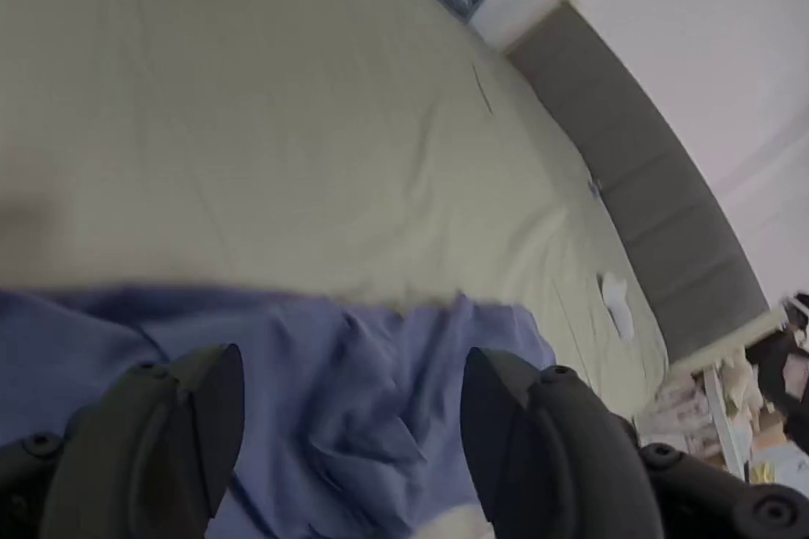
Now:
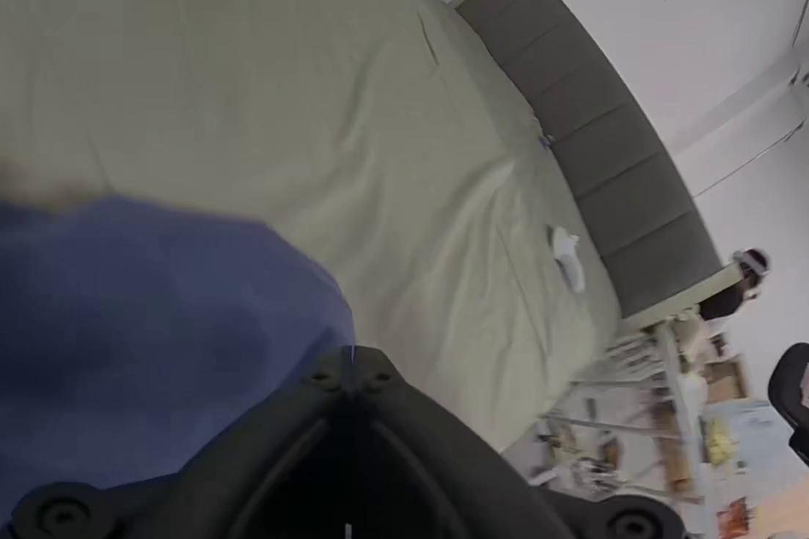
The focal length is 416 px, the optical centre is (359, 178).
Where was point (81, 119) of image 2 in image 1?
[181, 167]
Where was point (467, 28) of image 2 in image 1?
[518, 76]
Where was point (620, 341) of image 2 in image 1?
[669, 388]
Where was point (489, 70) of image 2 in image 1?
[540, 117]
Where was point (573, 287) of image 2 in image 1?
[622, 334]
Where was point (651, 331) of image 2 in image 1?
[699, 378]
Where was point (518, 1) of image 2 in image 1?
[567, 49]
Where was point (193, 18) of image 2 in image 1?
[274, 73]
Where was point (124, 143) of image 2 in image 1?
[221, 190]
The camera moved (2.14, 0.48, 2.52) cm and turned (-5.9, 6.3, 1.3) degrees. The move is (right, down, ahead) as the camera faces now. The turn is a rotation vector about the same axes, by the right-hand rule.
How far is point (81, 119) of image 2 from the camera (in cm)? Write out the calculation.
Match in image 1: (181, 167)
Lens distortion: too large to triangulate
Estimated depth ≈ 19.5 cm
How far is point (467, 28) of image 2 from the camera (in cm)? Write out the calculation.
Match in image 1: (518, 76)
Lens distortion: too large to triangulate
Estimated depth ≈ 120.4 cm
